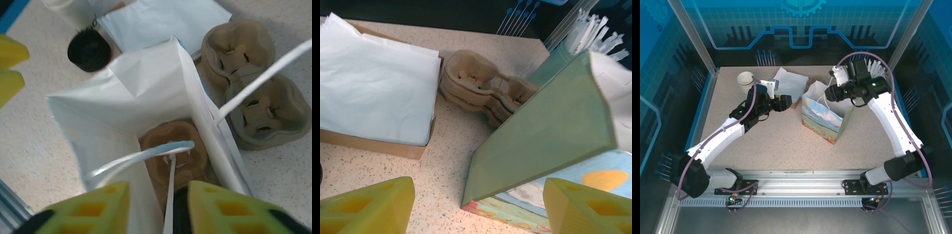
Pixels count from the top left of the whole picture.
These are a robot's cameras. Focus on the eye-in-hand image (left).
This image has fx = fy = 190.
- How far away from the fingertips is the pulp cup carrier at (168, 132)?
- 0.263 meters.
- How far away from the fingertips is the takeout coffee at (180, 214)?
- 0.182 meters.
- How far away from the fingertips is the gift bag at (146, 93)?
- 0.118 meters.
